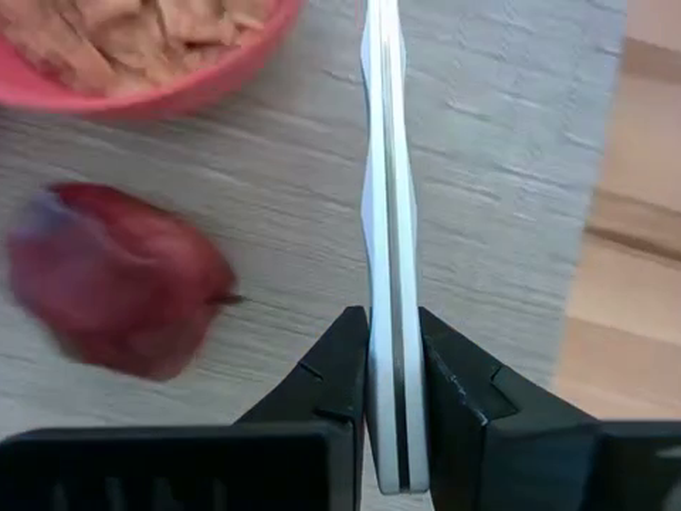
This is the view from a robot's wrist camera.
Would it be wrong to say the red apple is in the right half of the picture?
Yes
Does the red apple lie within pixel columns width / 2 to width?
No
